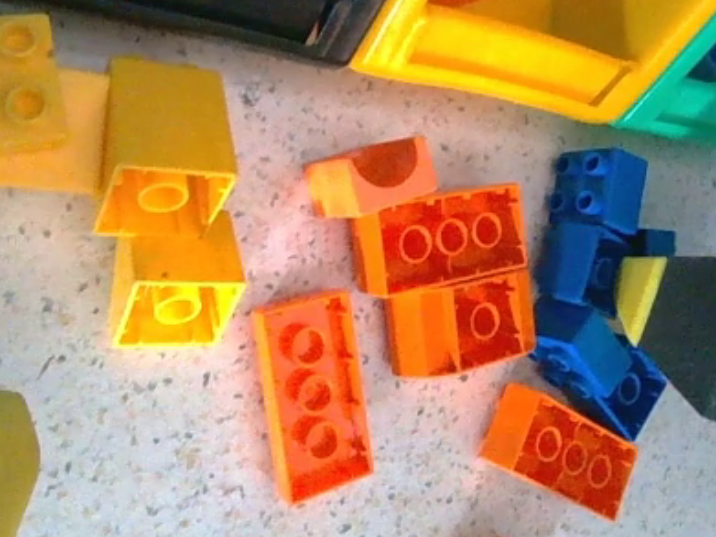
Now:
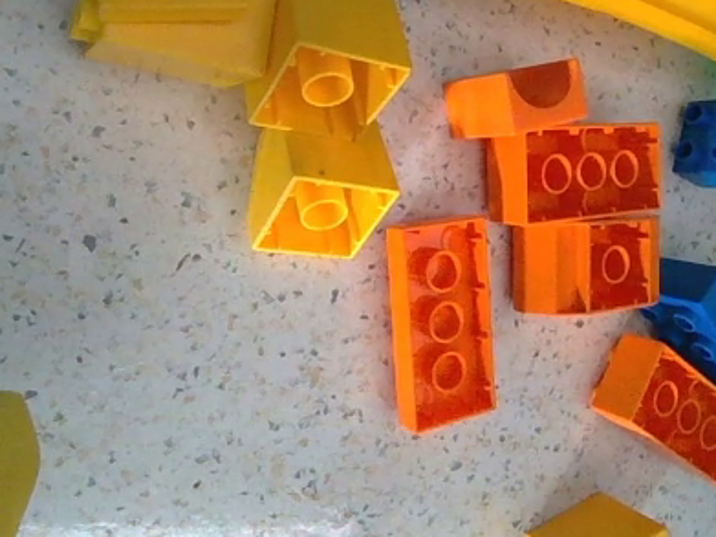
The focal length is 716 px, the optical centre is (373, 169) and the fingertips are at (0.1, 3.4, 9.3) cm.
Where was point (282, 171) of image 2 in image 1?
[128, 276]
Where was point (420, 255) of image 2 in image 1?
[287, 333]
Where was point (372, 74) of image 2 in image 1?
[205, 180]
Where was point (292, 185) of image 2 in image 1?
[135, 289]
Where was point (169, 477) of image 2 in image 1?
out of view
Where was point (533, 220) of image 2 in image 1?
[394, 291]
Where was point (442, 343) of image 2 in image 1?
[313, 415]
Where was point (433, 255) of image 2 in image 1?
[298, 332]
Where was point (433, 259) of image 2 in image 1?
[298, 336]
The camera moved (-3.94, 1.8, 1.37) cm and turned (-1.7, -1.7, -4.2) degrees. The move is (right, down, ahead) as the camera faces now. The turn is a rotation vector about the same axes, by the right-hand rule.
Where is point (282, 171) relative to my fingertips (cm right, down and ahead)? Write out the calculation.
In image 1: (128, 276)
Lens distortion: small
Without the rotation = (128, 276) rotated by (1.7, 1.7, 4.2) degrees = (146, 236)
Parallax in x = 146 - 282 = -136 px
Pixels from centre = 146 - 373 = -227 px
Depth = (focal length · move right - pixels from centre · move ahead) / parallax = (716 · (-3.94) - (-227) · 1.37) / (-136) = (-2821.04 - (-310.99)) / (-136) = -2510.05 / (-136) = 18.5 cm
Right of the camera = (x - centre x) · depth / focal length = (282 - 373) · 18.5 / 716 = -2.4 cm
Down from the camera = (y - centre y) · depth / focal length = (171 - 169) · 18.5 / 716 = 0.1 cm
Offset = (right, down, depth) - fingertips = (-2.4, 0.1, 18.5) - (0.1, 3.4, 9.3) = (-2.5, -3.3, 9.2) cm
Would closing now pinch that exact spot? no
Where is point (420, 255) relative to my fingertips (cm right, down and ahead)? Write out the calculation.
In image 1: (287, 333)
Lens distortion: small
Without the rotation = (287, 333) rotated by (1.7, 1.7, 4.2) degrees = (298, 304)
Parallax in x = 298 - 420 = -122 px
Pixels from centre = 298 - 373 = -75 px
Depth = (focal length · move right - pixels from centre · move ahead) / parallax = (716 · (-3.94) - (-75) · 1.37) / (-122) = (-2821.04 - (-102.75)) / (-122) = -2718.29 / (-122) = 22.3 cm
Right of the camera = (x - centre x) · depth / focal length = (420 - 373) · 22.3 / 716 = 1.5 cm
Down from the camera = (y - centre y) · depth / focal length = (255 - 169) · 22.3 / 716 = 2.7 cm
Offset = (right, down, depth) - fingertips = (1.5, 2.7, 22.3) - (0.1, 3.4, 9.3) = (1.4, -0.7, 13.0) cm
Would closing now pinch that exact spot? no
